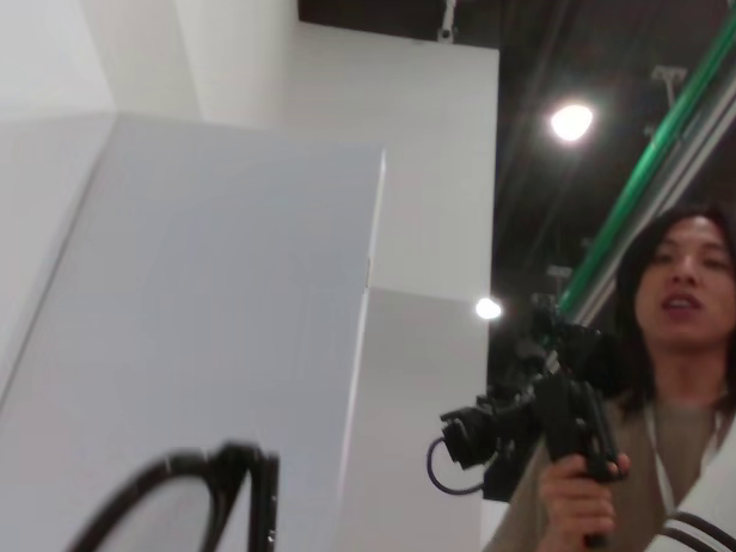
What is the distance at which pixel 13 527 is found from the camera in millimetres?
720

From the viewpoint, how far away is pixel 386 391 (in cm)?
197.6

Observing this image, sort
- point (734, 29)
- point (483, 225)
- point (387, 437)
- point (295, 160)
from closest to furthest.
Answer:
point (295, 160) → point (387, 437) → point (483, 225) → point (734, 29)

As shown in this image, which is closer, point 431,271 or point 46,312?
point 46,312

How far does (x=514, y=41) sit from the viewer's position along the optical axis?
3.69m

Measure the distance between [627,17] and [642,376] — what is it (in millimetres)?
2892

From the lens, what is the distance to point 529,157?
4.23 meters

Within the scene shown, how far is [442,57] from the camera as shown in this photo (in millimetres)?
2676

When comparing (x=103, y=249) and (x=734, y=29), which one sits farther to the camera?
(x=734, y=29)

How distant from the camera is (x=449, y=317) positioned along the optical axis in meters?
2.12

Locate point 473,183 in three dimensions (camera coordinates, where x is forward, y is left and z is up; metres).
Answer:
(2.399, -0.347, 0.305)

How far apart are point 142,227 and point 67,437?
271 mm

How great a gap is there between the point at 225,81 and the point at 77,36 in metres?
0.82

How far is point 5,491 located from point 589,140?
3810 millimetres

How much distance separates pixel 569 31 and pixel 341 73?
1.56 meters

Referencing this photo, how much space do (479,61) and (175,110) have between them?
5.367ft

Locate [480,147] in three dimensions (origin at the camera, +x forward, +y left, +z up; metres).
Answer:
(2.484, -0.383, 0.437)

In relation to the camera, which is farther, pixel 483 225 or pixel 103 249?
pixel 483 225

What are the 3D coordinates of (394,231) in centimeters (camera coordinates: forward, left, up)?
(226.1, -8.4, 14.0)

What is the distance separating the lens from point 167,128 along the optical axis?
1.00m

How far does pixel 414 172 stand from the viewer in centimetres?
239.0

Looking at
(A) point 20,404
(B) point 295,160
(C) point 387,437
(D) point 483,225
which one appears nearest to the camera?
(A) point 20,404

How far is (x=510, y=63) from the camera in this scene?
3.79 m
